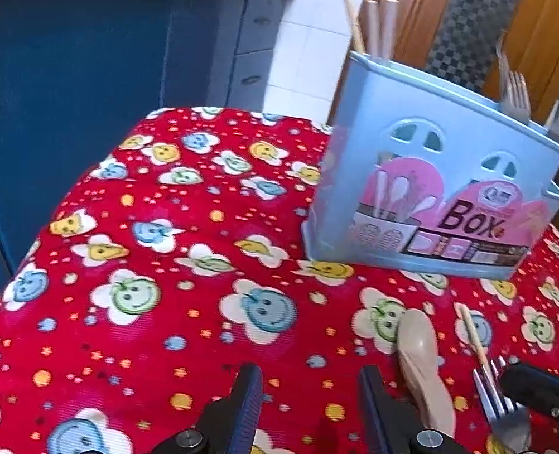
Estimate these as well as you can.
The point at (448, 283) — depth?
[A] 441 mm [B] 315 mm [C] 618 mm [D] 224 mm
D
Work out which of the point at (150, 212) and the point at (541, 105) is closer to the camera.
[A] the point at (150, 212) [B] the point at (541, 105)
A
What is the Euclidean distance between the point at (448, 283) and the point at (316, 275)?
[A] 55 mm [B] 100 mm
B
